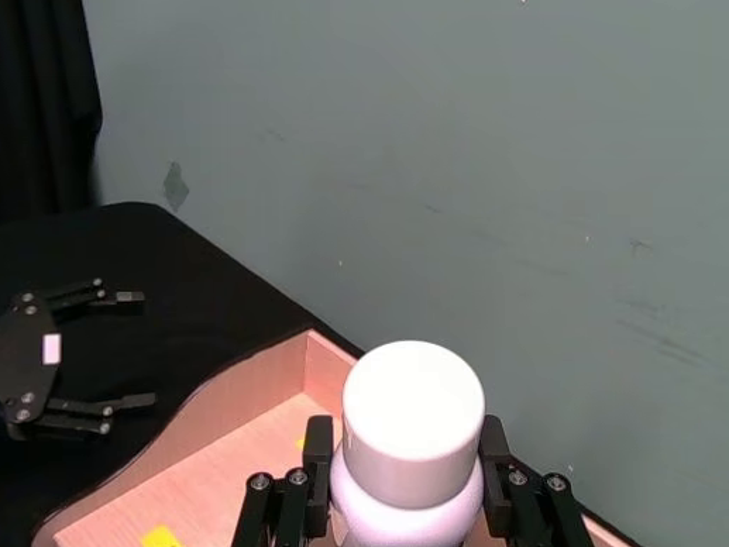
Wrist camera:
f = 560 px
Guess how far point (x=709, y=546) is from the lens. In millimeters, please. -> Somewhere near 398 millimeters.
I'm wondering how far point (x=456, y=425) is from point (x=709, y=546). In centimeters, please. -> Somewhere around 39 centimeters.
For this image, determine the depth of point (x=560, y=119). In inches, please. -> About 15 inches from the camera.
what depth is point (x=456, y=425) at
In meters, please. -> 0.13 meters, roughly.
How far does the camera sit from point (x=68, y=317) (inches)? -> It's 14 inches away.
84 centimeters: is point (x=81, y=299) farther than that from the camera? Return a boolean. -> false
